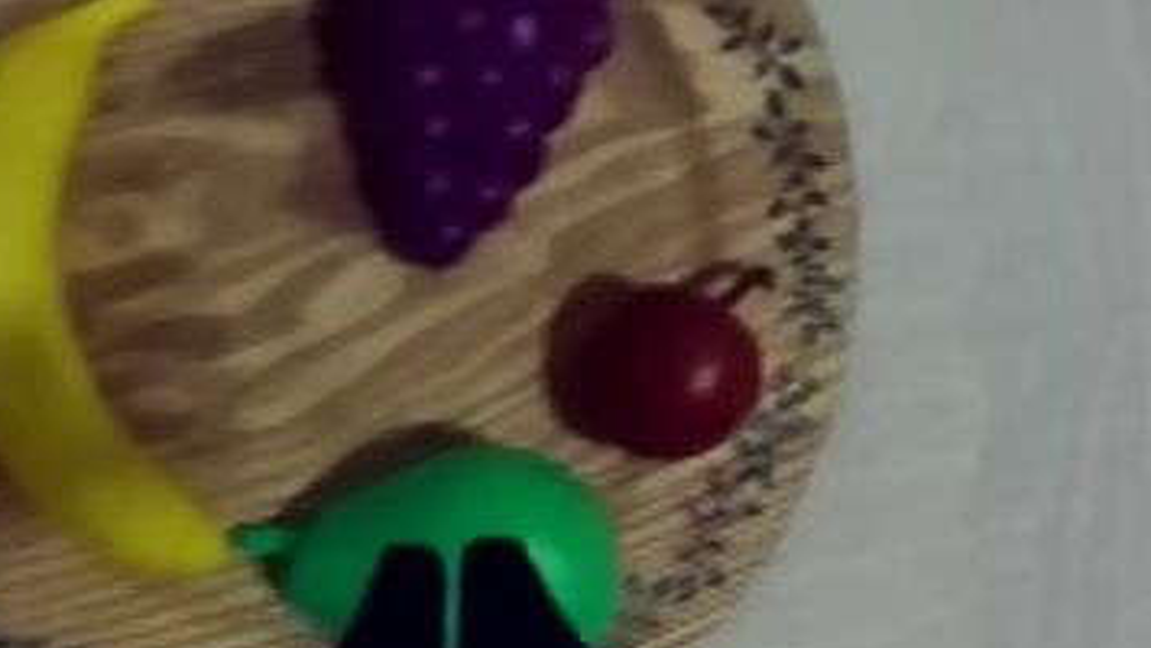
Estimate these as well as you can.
Q1. Panning a tight window horizontally from the banana toward the small red fruit at pixel 669,361: is that a pan to the right or left?
A1. Right.

Q2. Suppose wrapping paper unrolled sideways across the frame reached the banana first and the small red fruit at pixel 669,361 second. Which edge, left or right, did it start at?
A2. Left.

